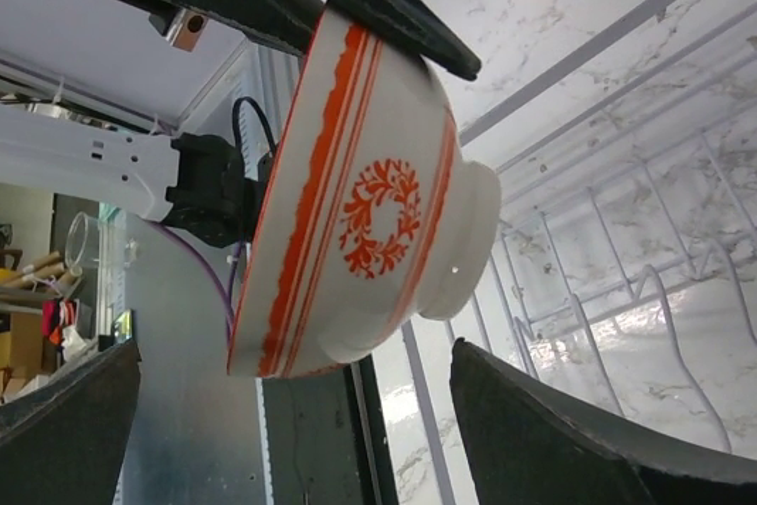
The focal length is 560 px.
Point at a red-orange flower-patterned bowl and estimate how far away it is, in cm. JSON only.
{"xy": [377, 227], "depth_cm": 12.5}
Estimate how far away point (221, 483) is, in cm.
60.0
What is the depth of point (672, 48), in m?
0.33
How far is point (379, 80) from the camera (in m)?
0.12
